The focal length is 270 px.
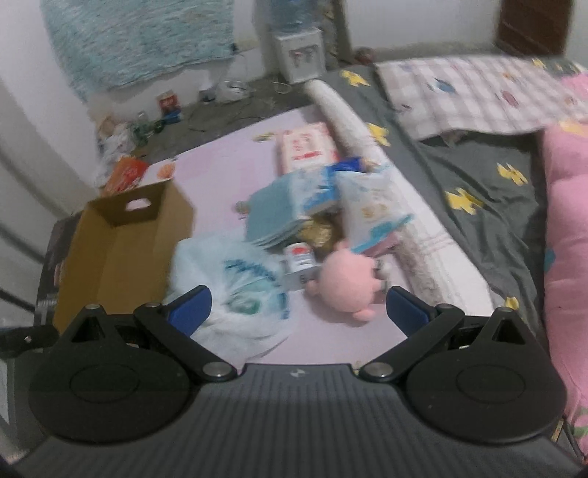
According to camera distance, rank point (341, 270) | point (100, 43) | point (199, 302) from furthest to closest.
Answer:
point (100, 43), point (341, 270), point (199, 302)

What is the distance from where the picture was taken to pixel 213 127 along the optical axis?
172.6cm

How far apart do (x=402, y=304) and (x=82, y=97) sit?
7.894 ft

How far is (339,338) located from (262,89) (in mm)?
1803

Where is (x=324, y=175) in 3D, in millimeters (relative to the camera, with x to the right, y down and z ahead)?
(46, -109, 508)

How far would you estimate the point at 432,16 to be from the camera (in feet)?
4.67

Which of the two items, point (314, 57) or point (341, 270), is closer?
point (341, 270)

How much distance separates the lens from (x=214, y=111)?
69.16 inches

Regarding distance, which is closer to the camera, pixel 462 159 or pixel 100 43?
pixel 462 159

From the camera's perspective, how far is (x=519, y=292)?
0.37 m

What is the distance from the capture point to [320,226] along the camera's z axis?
1.654 ft

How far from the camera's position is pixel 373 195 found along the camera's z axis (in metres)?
0.45

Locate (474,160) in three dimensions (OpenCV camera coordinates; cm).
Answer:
(42.1, -17.5, 54.6)

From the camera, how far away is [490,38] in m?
1.58

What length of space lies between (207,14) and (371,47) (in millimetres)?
1166

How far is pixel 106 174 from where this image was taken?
1545 mm

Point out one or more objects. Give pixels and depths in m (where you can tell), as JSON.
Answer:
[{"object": "pink table", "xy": [228, 173]}, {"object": "grey sheet", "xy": [459, 177]}, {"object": "small can", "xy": [301, 257], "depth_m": 0.489}, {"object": "folded blue towel", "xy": [276, 213]}, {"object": "pink plush toy", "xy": [349, 283], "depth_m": 0.429}, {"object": "tied white plastic bag", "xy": [235, 291]}]

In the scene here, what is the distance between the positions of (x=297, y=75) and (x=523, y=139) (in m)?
1.39
